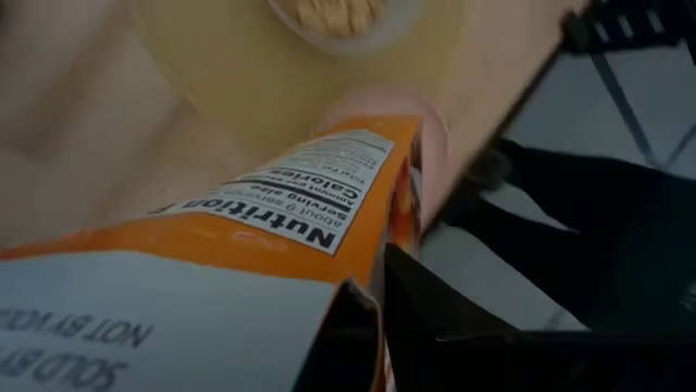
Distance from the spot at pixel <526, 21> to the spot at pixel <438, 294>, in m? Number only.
0.535
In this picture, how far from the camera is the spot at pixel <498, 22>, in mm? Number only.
461
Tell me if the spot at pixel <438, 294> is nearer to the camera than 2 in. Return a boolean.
False
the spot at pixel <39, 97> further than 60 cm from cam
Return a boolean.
False
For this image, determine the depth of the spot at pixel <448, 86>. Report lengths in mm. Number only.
457
